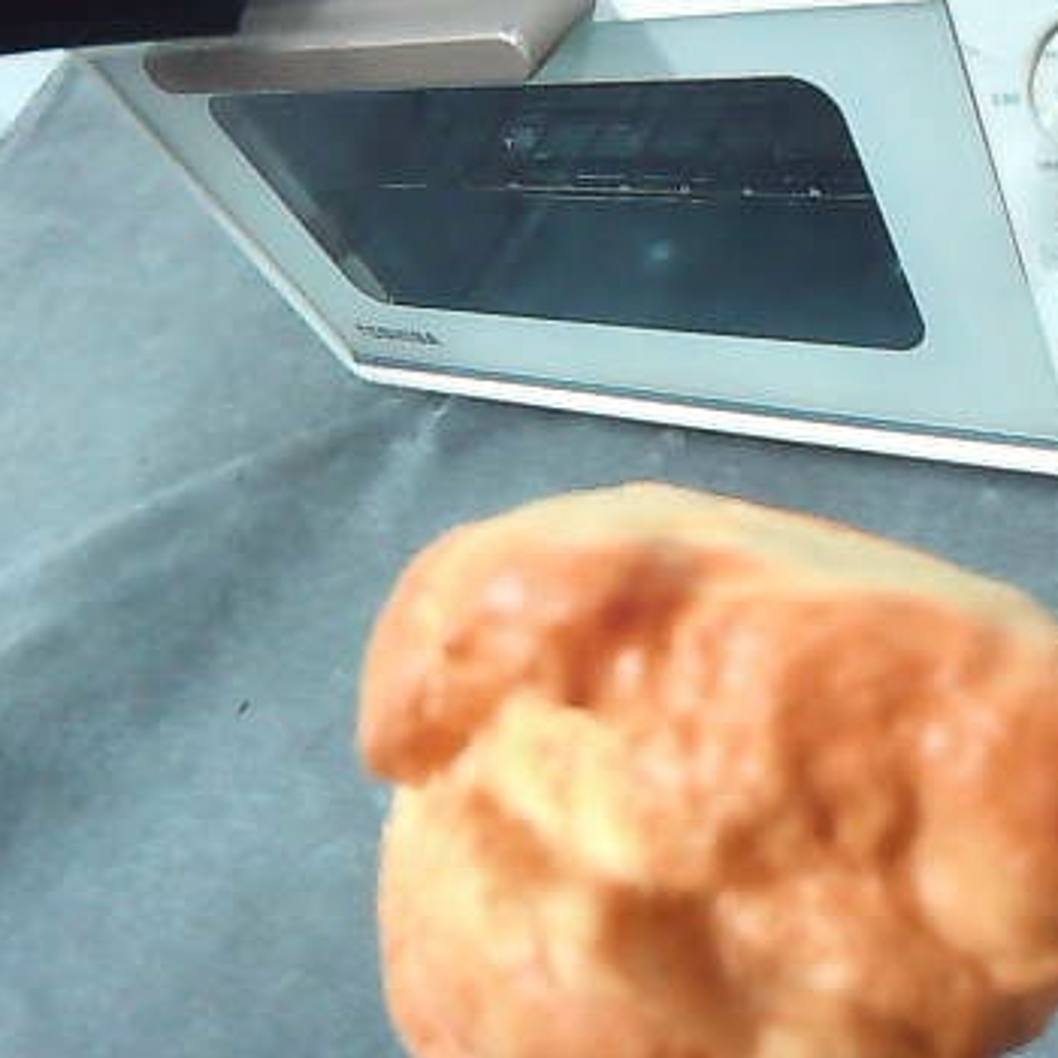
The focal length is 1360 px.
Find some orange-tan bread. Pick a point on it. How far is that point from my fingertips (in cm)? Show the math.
Where the fingertips would meet: at (703, 1045), depth ≈ 12.3 cm
Orange-tan bread: at (745, 856), depth ≈ 7.8 cm
Forward = object depth - fingertip depth = 7.8 - 12.3 = -4.5 cm
Right of the fingertips ≈ 0.2 cm
Down from the fingertips ≈ -2.2 cm
Total distance = √(forward² + right² + down²) = √((-4.5)² + 0.2² + (-2.2)²) = 5.0 cm
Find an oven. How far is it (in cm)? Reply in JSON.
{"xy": [908, 182], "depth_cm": 31.1}
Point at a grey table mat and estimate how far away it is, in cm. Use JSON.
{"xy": [64, 600], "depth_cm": 59.3}
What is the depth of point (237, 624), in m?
0.537
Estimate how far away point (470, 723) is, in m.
0.083
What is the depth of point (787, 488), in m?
0.454
